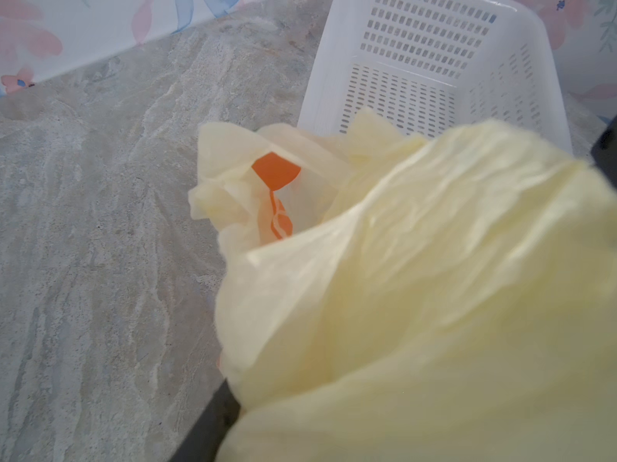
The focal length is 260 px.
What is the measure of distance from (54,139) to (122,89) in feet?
0.330

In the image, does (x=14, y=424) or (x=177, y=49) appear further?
(x=177, y=49)

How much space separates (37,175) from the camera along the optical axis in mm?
272

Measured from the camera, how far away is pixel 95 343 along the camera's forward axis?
8.97 inches

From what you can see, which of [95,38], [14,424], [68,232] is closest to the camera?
[14,424]

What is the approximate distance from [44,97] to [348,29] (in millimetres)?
408

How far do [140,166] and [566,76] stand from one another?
714 millimetres

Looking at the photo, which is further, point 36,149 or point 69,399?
point 36,149

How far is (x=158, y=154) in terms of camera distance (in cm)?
30.5

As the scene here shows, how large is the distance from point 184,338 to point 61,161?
0.242 m

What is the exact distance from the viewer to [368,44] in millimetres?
404

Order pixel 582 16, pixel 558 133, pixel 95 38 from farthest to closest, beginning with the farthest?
pixel 582 16
pixel 95 38
pixel 558 133

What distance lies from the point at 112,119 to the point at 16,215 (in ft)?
0.467

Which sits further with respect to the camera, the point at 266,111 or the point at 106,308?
the point at 266,111

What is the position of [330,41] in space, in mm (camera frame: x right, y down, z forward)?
(23, -193, 286)

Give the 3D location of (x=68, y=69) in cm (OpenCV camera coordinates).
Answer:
(-32.4, -20.4, 33.2)

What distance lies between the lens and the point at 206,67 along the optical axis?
1.201ft

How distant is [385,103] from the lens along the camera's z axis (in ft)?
1.302

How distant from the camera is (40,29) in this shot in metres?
0.305

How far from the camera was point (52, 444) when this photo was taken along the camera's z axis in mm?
198

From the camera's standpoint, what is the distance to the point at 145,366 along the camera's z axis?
0.229 metres

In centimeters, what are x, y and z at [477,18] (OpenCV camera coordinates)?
(22.5, -26.8, 36.7)

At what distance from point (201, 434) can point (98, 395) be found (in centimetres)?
23.7
